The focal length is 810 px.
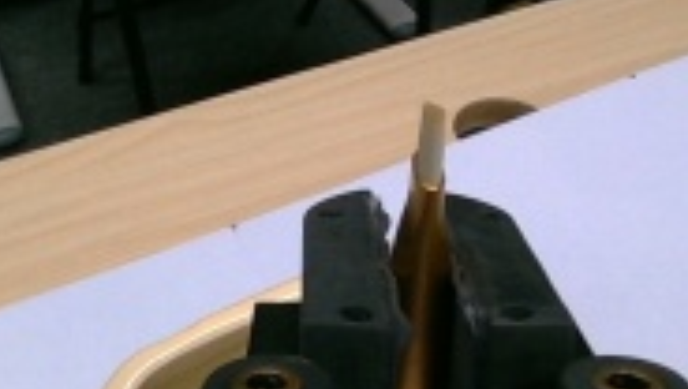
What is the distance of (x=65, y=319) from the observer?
0.909 ft

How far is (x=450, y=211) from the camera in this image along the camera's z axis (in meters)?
0.11

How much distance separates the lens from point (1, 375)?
10.23 inches

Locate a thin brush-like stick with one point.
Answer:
(428, 162)

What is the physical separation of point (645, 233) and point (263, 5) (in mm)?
1410

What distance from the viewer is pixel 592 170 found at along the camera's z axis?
13.28 inches

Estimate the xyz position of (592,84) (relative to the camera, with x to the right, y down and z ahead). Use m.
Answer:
(0.126, -0.055, 0.417)

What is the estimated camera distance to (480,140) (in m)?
0.35

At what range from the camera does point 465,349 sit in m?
0.08

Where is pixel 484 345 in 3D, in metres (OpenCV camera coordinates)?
(0.014, 0.015, 0.080)

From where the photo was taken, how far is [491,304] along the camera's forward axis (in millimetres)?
83

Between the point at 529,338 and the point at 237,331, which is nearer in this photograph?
the point at 529,338

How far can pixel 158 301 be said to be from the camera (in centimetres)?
28.2

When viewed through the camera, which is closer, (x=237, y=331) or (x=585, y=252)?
(x=237, y=331)

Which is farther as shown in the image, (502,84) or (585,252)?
(502,84)

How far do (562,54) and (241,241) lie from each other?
0.731 feet

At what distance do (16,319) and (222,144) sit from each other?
131mm

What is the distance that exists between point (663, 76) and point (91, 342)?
28.2 centimetres
